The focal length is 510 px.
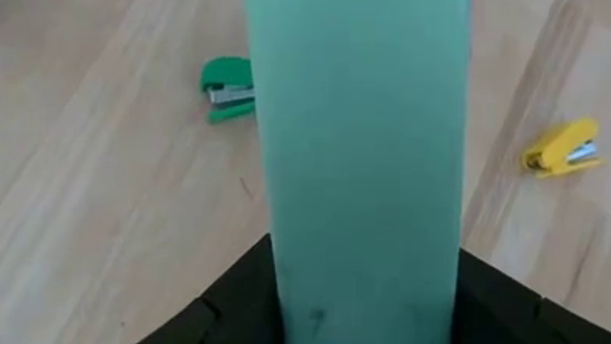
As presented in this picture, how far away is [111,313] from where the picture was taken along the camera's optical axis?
0.682ft

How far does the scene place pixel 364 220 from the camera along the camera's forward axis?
0.231 ft

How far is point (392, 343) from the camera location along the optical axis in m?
0.079

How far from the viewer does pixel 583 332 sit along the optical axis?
0.212ft

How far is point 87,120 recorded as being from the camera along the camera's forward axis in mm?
214

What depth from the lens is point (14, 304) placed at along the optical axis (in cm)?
20.0

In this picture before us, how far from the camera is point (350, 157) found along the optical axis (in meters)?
0.067

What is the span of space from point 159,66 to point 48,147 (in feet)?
0.189

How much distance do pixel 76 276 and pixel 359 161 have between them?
0.178 meters

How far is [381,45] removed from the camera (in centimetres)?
6.2

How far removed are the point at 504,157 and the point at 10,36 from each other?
0.239 meters

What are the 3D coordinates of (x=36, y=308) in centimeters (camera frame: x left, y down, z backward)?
(10.8, 5.5, -20.1)

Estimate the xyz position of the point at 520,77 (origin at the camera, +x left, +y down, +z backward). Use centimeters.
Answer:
(-11.5, -5.1, -26.8)

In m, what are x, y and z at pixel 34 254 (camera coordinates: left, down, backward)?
(0.110, 0.033, -0.203)

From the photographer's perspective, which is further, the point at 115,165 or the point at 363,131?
the point at 115,165

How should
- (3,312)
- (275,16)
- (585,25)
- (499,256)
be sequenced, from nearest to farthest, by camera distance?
(275,16), (3,312), (499,256), (585,25)

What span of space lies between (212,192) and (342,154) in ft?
0.537

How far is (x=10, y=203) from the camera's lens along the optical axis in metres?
0.203

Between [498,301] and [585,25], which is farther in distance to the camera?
[585,25]

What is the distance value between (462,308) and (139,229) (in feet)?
0.541

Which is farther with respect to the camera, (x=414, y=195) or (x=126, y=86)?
(x=126, y=86)

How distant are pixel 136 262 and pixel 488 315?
172 mm

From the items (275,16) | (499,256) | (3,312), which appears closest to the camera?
(275,16)
